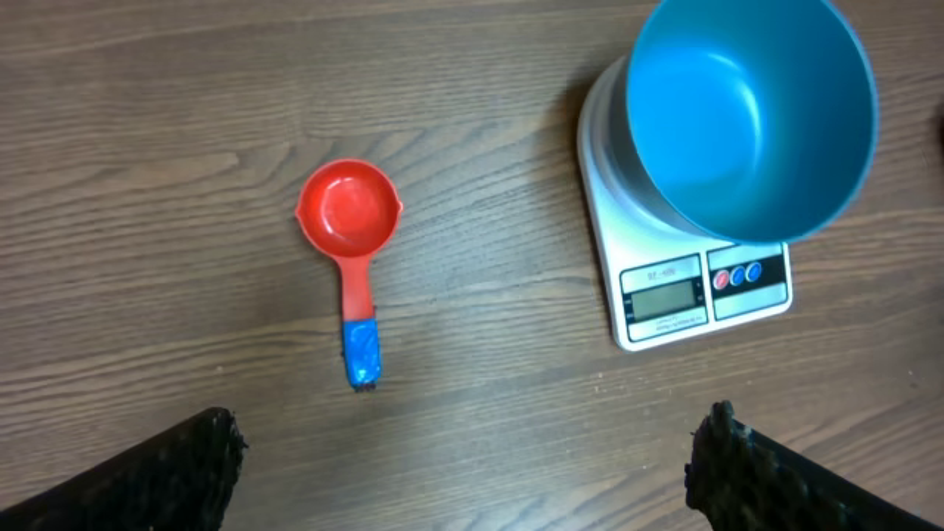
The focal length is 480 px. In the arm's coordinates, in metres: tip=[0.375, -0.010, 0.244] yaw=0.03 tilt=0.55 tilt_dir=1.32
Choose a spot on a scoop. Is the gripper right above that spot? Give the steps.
Scoop: pixel (350, 221)
Spot straight below the gripper: (411, 336)
Gap right in the picture: about -0.043 m
Gap up in the picture: about 0.078 m
Picture right, in the arm's axes = (cos(yaw), sin(yaw)) = (cos(0.03), sin(0.03)) = (1.000, 0.030)
Picture up, in the arm's axes = (-sin(yaw), cos(yaw)) = (-0.030, 1.000)
Move = gap right * picture right + gap up * picture up = -0.043 * (1.000, 0.030) + 0.078 * (-0.030, 1.000) = (-0.045, 0.077) m
Goal = tip + move = (0.375, -0.010) + (-0.045, 0.077) = (0.330, 0.067) m
Distance to move = sqrt((-0.045)^2 + 0.077^2) = 0.089 m
Lined up (within 0.02 m)? 0.089 >= 0.02, so no
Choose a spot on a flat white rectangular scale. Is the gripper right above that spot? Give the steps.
Flat white rectangular scale: pixel (693, 280)
Spot straight below the gripper: (411, 336)
Gap right in the picture: about 0.210 m
Gap up in the picture: about 0.044 m
Picture right, in the arm's axes = (cos(yaw), sin(yaw)) = (cos(0.03), sin(0.03)) = (1.000, 0.030)
Picture up, in the arm's axes = (-sin(yaw), cos(yaw)) = (-0.030, 1.000)
Move = gap right * picture right + gap up * picture up = 0.210 * (1.000, 0.030) + 0.044 * (-0.030, 1.000) = (0.209, 0.050) m
Goal = tip + move = (0.375, -0.010) + (0.209, 0.050) = (0.584, 0.040) m
Distance to move = sqrt(0.209^2 + 0.050^2) = 0.215 m
Lined up (within 0.02 m)? 0.215 >= 0.02, so no
